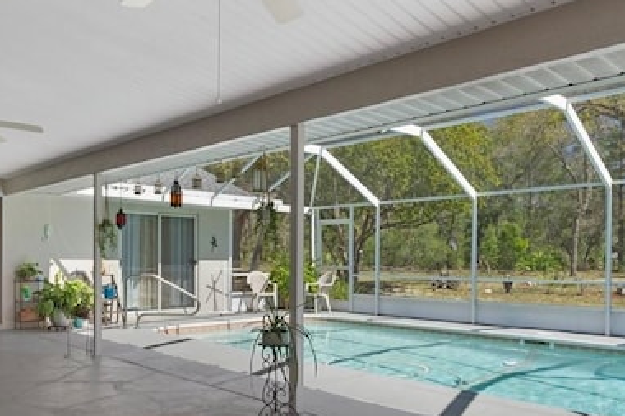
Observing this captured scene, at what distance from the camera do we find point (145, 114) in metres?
6.24

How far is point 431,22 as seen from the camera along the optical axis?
399 centimetres

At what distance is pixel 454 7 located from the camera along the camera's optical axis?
3802 millimetres

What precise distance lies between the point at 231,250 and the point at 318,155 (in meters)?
2.97

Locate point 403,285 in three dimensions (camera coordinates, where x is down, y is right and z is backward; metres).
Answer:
(1.60, 1.84, -12.50)

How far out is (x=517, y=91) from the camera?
5211mm

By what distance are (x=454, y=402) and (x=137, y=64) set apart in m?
3.97

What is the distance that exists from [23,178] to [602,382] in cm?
886

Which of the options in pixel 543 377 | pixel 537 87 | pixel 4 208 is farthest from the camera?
pixel 4 208

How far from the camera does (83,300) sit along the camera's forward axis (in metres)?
10.1

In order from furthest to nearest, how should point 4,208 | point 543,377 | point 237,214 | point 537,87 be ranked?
point 237,214, point 4,208, point 543,377, point 537,87

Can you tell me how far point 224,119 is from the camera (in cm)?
598

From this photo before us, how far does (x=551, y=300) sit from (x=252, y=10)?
9068mm

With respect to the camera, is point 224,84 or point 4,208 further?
point 4,208

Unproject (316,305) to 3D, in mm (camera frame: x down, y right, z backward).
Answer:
(2089, 70, -12835)

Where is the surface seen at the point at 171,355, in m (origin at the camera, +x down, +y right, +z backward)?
(1.85, -1.76, -7.26)

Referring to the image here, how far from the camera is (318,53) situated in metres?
4.57

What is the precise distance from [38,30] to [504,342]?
26.3ft

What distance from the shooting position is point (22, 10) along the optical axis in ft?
13.7

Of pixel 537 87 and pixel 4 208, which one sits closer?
pixel 537 87

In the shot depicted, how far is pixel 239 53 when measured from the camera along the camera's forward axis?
4.63 metres

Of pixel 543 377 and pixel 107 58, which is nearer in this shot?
pixel 107 58

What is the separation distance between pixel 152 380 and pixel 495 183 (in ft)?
34.9
